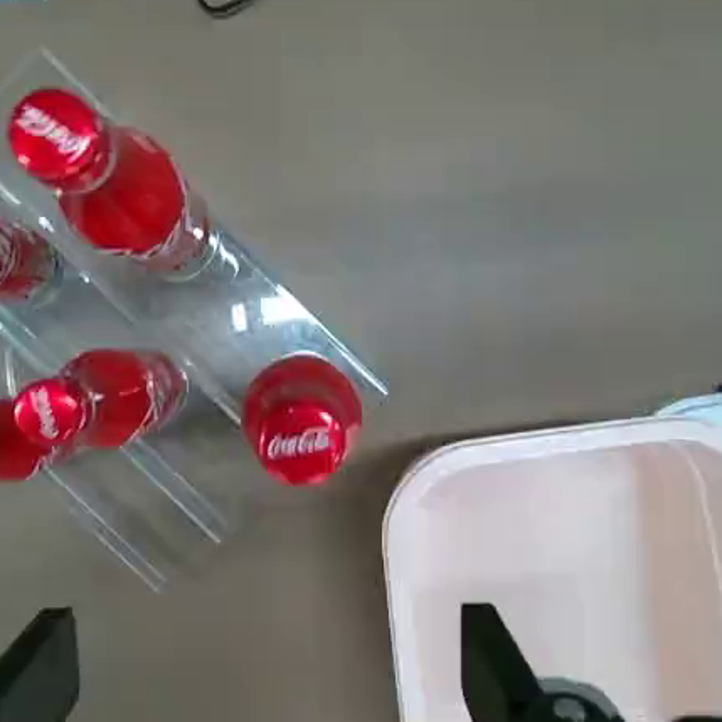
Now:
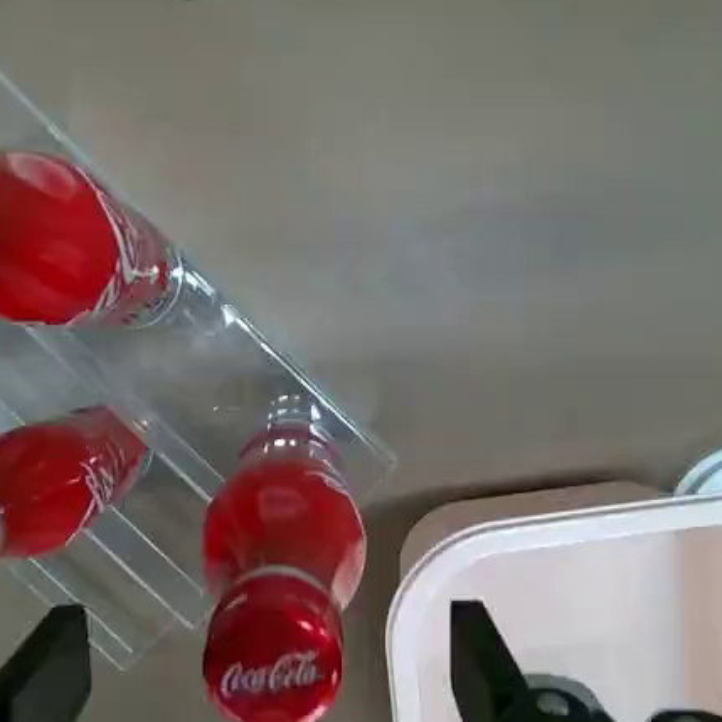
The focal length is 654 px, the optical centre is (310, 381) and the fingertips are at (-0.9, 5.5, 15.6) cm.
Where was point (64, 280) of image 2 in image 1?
[148, 219]
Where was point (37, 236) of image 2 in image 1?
[134, 185]
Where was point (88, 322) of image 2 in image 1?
[158, 256]
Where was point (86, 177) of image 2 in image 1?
[165, 151]
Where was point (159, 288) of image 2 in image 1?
[202, 244]
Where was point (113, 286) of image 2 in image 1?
[178, 229]
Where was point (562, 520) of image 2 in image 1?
[534, 437]
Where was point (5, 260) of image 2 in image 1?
[115, 199]
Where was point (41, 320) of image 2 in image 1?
[129, 249]
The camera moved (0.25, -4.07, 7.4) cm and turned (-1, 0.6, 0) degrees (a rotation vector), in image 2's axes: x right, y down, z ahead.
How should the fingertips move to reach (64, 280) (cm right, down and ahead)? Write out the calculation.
Match in image 1: (148, 219)
Lens distortion: small
Without the rotation = (148, 219) rotated by (1, -0.6, 0) degrees = (140, 206)
Shift in x = 140 - 64 = 76 px
Pixels from centre = 140 - 310 = -170 px
Depth = (focal length · move right - pixels from centre · move ahead) / shift = (654 · 0.25 - (-170) · 7.4) / 76 = (163.5 - (-1258)) / 76 = 1421.5 / 76 = 18.7 cm
Right of the camera = (x - centre x) · depth / focal length = (64 - 310) · 18.7 / 654 = -7.0 cm
Down from the camera = (y - centre y) · depth / focal length = (280 - 381) · 18.7 / 654 = -2.9 cm
From the fingertips = (right, down, depth) - fingertips = (-7.0, -2.9, 18.7) - (-0.9, 5.5, 15.6) = (-6.1, -8.4, 3.1) cm
If I closed now, would that point be between the fingertips? no
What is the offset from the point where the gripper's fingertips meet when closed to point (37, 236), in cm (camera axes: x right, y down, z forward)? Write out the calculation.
Match in image 1: (134, 185)
Lens distortion: small
Without the rotation = (134, 185) rotated by (1, -0.6, 0) degrees = (126, 172)
Shift in x = 126 - 37 = 89 px
Pixels from centre = 126 - 310 = -184 px
Depth = (focal length · move right - pixels from centre · move ahead) / shift = (654 · 0.25 - (-184) · 7.4) / 89 = (163.5 - (-1361.6)) / 89 = 1525.1 / 89 = 17.1 cm
Right of the camera = (x - centre x) · depth / focal length = (37 - 310) · 17.1 / 654 = -7.1 cm
Down from the camera = (y - centre y) · depth / focal length = (236 - 381) · 17.1 / 654 = -3.8 cm
From the fingertips = (right, down, depth) - fingertips = (-7.1, -3.8, 17.1) - (-0.9, 5.5, 15.6) = (-6.2, -9.3, 1.5) cm
If I closed now, would that point be between the fingertips? no
